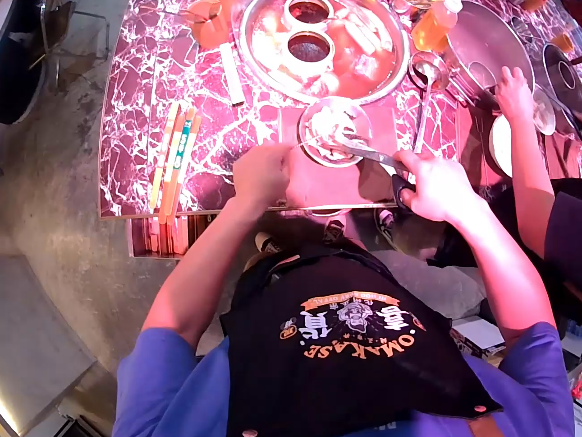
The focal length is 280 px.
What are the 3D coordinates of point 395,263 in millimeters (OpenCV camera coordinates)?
(567, 240, 1414)

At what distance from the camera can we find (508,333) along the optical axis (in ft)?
0.910

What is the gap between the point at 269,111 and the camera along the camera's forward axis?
0.594 metres

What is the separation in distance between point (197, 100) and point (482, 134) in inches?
29.49

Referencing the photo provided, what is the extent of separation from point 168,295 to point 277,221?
42.22 inches

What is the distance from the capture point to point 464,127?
606 millimetres

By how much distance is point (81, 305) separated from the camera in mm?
1352

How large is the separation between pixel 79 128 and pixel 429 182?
86.78 inches

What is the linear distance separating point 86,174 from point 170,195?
53.44 inches

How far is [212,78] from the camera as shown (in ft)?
1.921

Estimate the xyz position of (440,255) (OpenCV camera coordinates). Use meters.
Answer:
(0.420, 0.102, 0.693)

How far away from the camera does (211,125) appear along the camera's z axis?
0.592 metres

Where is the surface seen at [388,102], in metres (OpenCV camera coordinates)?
(0.235, -0.282, 0.600)

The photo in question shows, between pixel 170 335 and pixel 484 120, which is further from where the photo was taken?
pixel 484 120

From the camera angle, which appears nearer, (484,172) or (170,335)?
(170,335)

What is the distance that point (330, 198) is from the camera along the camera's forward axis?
1.970 ft

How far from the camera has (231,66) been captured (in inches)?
20.96

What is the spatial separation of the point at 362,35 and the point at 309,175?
1.426 ft

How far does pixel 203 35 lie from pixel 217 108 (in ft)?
0.612

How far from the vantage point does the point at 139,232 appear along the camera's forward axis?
29.16 inches
